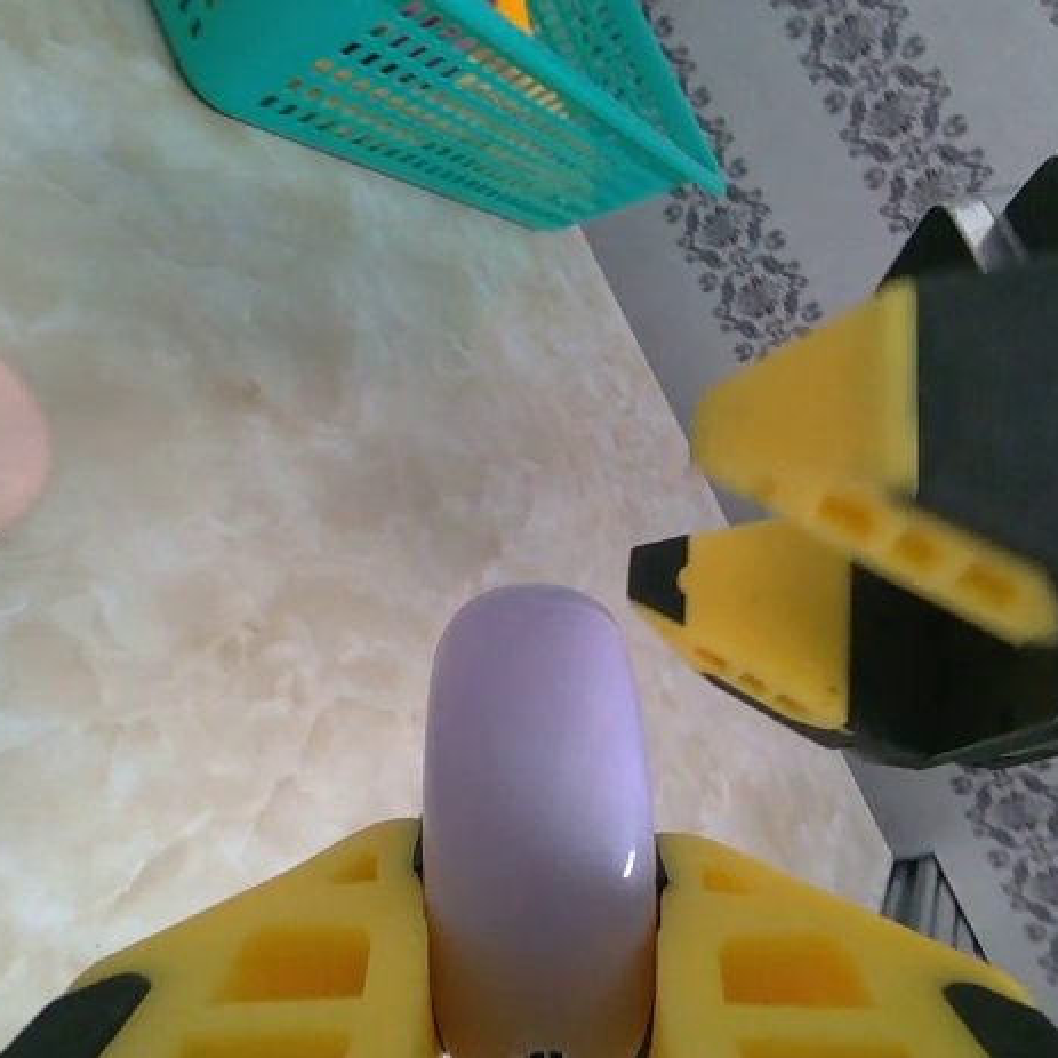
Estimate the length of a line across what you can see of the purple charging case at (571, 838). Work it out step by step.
Actual span ≈ 1.9 cm
Edge pixels: (421, 838), (654, 838)
Apparent span = 654 - 421 = 233 px
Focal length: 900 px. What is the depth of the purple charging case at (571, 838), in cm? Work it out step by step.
Depth = focal length * actual span / apparent span = 900 * 1.9 / 233 = 7.3 cm
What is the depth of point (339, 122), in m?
0.357
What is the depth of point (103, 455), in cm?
23.4
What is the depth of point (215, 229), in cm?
30.7
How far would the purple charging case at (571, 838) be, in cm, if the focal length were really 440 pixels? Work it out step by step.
Depth = focal length * actual span / apparent span = 440 * 1.9 / 233 = 3.6 cm
